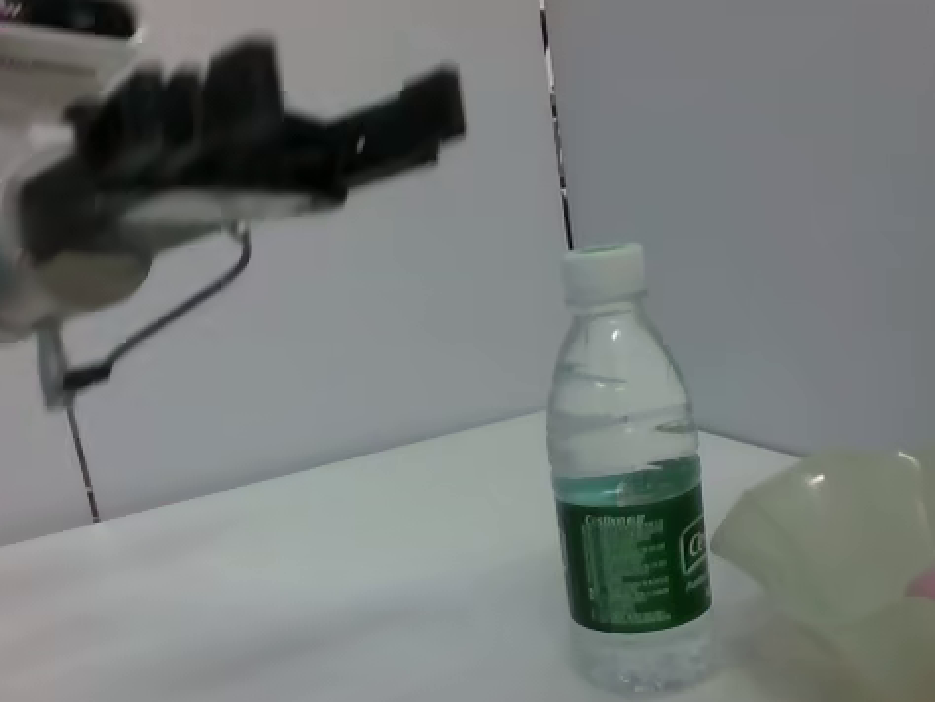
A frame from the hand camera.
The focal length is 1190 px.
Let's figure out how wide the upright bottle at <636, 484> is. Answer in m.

Roughly 0.057 meters

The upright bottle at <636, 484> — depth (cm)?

Roughly 45.0 centimeters

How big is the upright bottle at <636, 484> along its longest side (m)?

Roughly 0.177 meters

